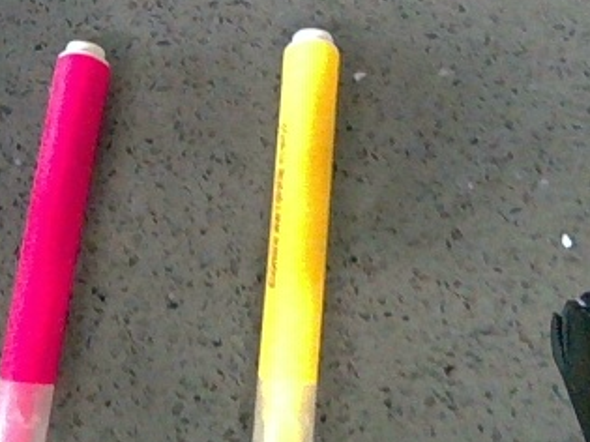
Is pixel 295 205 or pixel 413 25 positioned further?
pixel 413 25

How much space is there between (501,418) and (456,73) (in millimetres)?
93

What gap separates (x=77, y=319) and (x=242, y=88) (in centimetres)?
8.1

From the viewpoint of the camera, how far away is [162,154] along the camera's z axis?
0.698 ft

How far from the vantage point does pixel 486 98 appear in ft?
0.716

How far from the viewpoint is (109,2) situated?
0.221 meters

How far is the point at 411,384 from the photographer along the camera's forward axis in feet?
0.669

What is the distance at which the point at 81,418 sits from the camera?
0.200 metres

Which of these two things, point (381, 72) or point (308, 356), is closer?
point (308, 356)

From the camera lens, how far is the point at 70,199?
0.656ft

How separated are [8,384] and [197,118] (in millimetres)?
90

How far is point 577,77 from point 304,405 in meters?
0.119

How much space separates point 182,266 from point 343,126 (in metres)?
0.061

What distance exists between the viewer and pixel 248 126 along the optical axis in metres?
0.215

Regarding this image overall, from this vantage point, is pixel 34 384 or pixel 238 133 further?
pixel 238 133

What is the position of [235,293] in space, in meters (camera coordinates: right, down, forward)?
(-0.017, 0.019, 0.207)

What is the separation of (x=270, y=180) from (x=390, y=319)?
4.9cm

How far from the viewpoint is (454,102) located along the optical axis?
0.218 metres

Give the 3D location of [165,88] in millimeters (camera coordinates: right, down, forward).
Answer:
(-38, -39, 216)

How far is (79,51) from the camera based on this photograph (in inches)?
8.03

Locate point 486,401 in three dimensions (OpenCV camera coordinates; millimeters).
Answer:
(47, 45, 204)
